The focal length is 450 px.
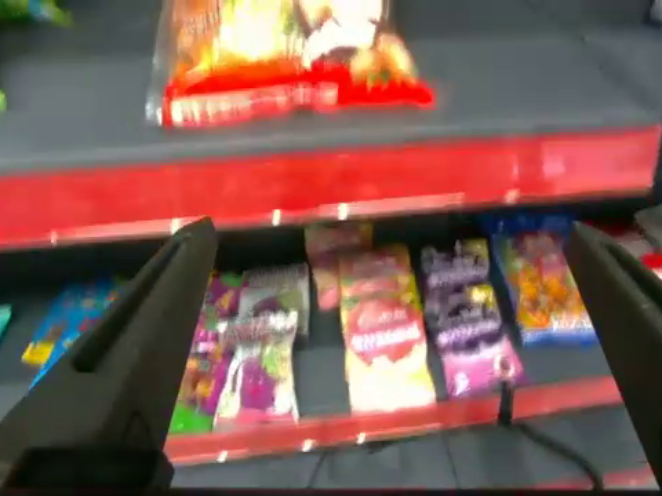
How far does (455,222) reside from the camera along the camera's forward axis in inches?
29.10

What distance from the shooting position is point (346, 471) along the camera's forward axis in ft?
2.860

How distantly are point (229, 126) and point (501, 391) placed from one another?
0.489m

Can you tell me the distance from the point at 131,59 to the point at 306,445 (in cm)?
47.3

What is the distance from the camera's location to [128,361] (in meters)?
0.083

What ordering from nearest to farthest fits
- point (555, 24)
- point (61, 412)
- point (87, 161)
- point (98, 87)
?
point (61, 412)
point (87, 161)
point (98, 87)
point (555, 24)

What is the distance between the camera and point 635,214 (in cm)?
76.8

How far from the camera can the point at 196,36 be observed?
291 millimetres

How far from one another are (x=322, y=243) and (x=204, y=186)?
0.463 meters

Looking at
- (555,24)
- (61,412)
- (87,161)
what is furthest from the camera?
(555,24)

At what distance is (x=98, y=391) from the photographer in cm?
7.7

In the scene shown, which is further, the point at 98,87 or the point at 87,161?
the point at 98,87

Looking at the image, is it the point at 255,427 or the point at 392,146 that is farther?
the point at 255,427

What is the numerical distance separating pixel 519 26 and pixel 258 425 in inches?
20.27

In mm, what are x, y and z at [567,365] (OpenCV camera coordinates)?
(324, 162, 598)

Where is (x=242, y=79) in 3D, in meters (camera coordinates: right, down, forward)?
(-0.054, -0.104, 0.286)

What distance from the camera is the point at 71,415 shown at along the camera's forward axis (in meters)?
0.073

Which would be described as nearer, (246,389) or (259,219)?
(259,219)

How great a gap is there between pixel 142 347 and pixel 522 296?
0.636m

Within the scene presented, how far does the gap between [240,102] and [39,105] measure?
0.141m

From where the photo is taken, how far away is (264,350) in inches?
23.66

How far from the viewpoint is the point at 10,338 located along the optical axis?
68.2cm

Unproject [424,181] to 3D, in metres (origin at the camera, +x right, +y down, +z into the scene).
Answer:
(0.058, -0.041, 0.278)
